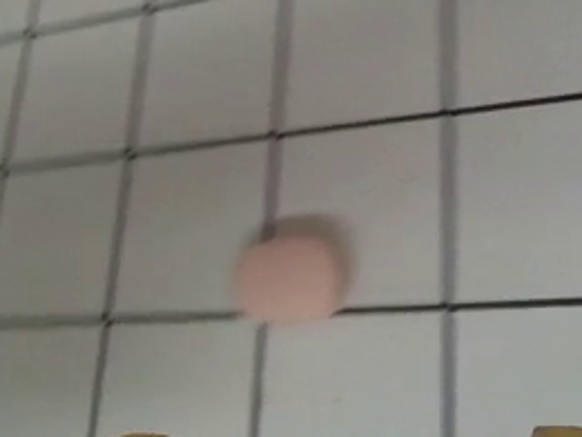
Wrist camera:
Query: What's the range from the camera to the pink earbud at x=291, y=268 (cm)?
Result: ~43.8 centimeters
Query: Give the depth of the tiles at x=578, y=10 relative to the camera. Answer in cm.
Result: ~43.0 centimeters
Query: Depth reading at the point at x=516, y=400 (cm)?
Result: ~39.3 centimeters
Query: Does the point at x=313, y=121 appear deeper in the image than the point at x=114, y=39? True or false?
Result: false
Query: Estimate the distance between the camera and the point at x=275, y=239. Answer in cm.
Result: ~47.3 centimeters
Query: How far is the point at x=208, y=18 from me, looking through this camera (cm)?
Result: ~54.0 centimeters
